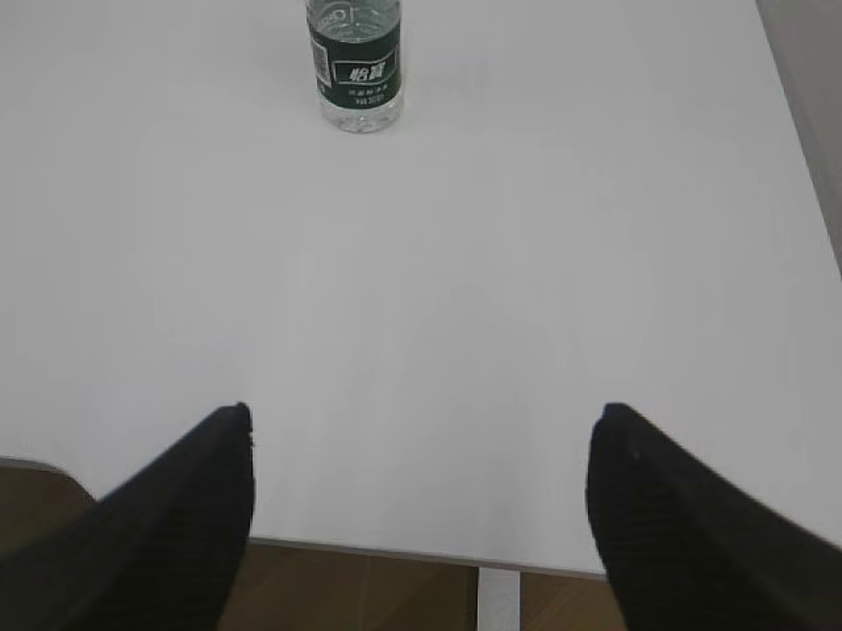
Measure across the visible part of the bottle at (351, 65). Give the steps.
Real size ≈ 5.3 cm
Edge pixels: (316, 66), (398, 65)
Size in pixels = √((398 - 316)² + (66 - 65)²) = 82 px
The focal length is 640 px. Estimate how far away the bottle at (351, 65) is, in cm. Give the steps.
Distance from the camera = focal length · real size / size in pixels = 640 · 5.3 / 82 = 41.4 cm
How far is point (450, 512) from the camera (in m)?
0.324
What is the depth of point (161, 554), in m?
0.080
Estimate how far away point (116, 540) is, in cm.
7.5
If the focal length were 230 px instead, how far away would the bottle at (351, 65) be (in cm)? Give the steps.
Distance from the camera = focal length · real size / size in pixels = 230 · 5.3 / 82 = 14.9 cm
